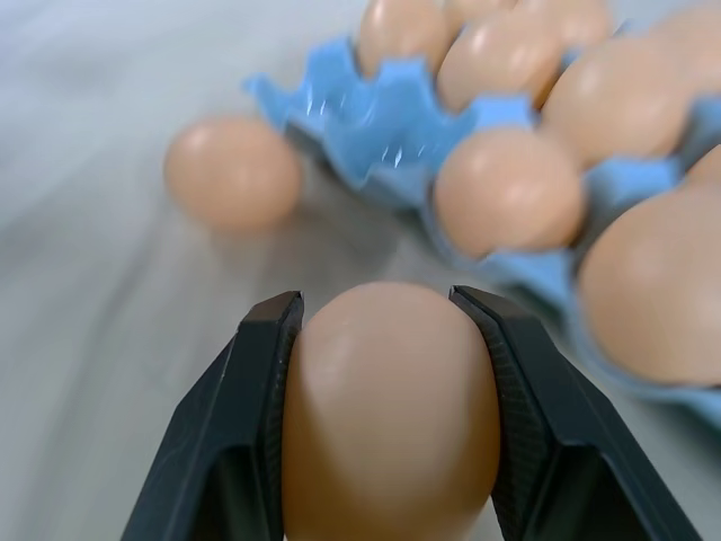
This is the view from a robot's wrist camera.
How far away does the surface at [562, 263] sit from the point where this was shot in inches?
Answer:
4.2
Please estimate how far the surface at [434, 228] lies from the surface at [706, 170]. Give it in inches.
Answer:
3.0
Does the gap between the lens and the surface at [706, 170] exceed 7 inches?
Answer:
nope
How far from the camera would you say the surface at [434, 228] is in inches?
Answer:
5.1
Compared to the surface at [533, 196], how much farther from the lens is the surface at [270, 166] in inches?
Answer:
1.5
